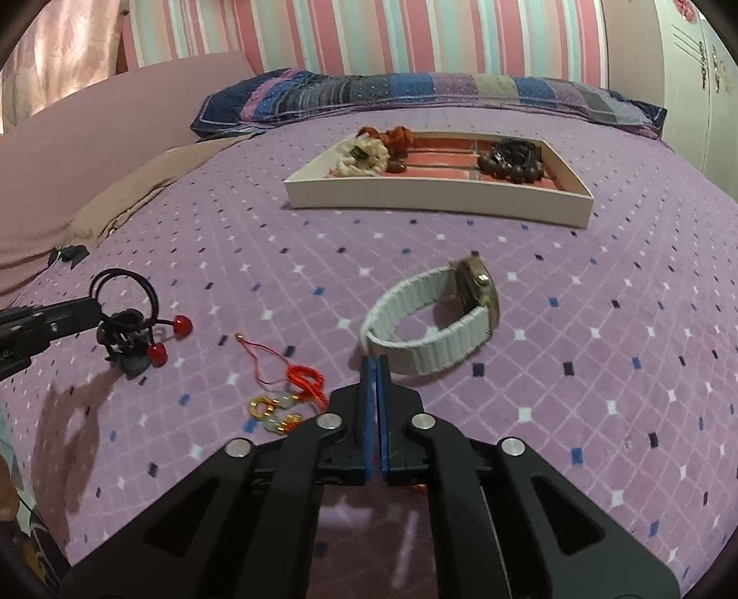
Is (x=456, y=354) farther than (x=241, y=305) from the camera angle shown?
No

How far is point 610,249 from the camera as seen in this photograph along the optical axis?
7.57 inches

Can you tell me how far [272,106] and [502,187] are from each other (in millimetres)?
1175

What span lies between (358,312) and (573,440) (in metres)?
0.143

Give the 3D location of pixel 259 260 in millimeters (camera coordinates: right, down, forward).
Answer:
(-95, -34, 240)

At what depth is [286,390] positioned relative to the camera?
144 millimetres

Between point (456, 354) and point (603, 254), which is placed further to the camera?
point (603, 254)

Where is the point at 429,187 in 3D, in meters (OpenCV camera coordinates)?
(0.057, -0.104, 0.252)

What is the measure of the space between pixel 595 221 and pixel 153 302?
0.409 meters

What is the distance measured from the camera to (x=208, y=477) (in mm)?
48

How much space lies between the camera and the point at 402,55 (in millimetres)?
1185

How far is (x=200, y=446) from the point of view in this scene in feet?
0.398

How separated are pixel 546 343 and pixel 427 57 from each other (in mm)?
1722

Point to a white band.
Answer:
[435, 323]

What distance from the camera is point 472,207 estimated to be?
25.2cm

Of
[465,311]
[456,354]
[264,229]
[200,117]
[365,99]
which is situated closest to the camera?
[456,354]

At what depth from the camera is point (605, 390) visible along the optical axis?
0.363ft

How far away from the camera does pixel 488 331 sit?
136mm
